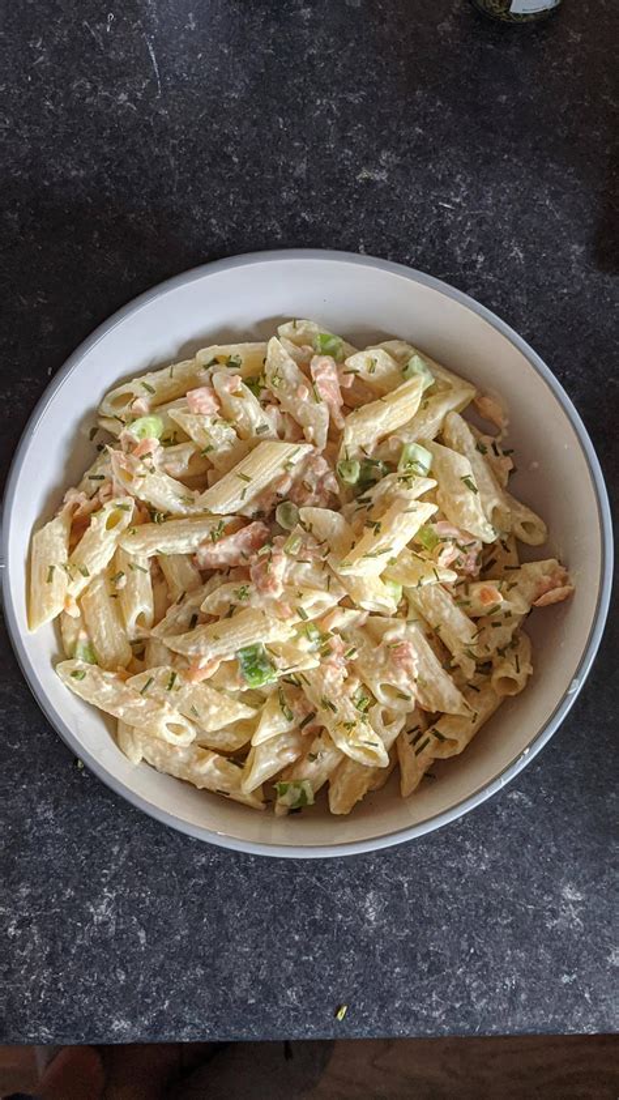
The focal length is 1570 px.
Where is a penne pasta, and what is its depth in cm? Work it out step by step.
Pixel: (294, 570)
Edge pixels: (28, 609), (545, 531)
Size in the image = √((545 - 28)² + (609 - 531)²) = 523 px
Physical size ≈ 18.0 cm
Distance from the camera = focal length × physical size / size in the image = 1570 × 18.0 / 523 = 54.0 cm
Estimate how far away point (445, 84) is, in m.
0.59
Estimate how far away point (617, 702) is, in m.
0.57
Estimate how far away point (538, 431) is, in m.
0.55
